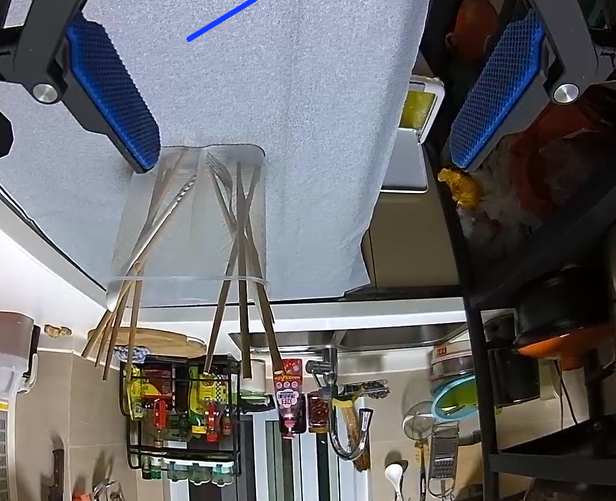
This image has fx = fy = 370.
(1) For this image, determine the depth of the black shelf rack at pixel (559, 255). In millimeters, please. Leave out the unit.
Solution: 532
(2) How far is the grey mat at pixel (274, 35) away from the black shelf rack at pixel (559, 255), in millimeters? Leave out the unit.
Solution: 572
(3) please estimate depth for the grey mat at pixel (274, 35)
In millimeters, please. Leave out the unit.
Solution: 253
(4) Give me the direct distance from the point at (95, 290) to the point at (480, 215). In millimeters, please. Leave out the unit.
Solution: 927
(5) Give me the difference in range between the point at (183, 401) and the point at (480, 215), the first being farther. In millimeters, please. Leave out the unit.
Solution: 265
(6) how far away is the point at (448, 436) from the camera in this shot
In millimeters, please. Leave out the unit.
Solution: 1180
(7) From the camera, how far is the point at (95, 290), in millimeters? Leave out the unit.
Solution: 639
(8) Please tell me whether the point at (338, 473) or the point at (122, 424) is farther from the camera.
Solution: point at (338, 473)
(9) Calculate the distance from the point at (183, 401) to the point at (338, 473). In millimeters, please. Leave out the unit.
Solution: 670
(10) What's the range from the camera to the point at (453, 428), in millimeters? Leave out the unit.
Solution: 1194
